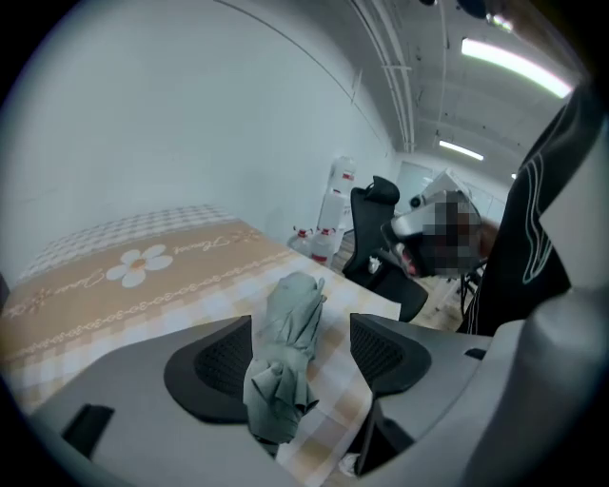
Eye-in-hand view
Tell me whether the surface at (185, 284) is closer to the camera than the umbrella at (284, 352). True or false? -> False
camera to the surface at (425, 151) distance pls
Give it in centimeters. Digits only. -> 309
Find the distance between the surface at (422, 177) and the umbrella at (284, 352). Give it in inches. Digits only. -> 209
